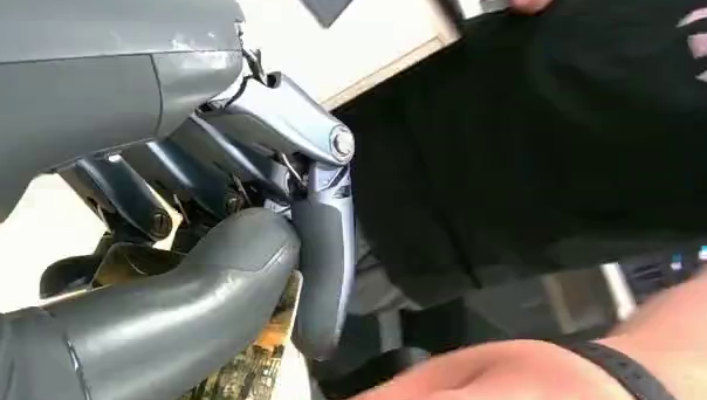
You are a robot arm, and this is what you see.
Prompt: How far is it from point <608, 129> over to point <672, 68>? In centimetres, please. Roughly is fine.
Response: approx. 6 centimetres

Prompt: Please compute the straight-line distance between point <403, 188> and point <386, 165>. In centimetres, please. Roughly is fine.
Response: approx. 4 centimetres

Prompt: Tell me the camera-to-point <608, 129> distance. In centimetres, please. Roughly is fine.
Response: approx. 45 centimetres

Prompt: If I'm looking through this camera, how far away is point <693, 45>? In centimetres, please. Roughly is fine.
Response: approx. 43 centimetres

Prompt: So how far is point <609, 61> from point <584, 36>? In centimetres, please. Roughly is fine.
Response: approx. 3 centimetres

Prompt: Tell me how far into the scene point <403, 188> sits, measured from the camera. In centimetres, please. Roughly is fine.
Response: approx. 59 centimetres

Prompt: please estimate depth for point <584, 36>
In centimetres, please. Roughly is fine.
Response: approx. 47 centimetres

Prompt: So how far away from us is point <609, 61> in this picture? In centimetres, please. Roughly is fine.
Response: approx. 46 centimetres

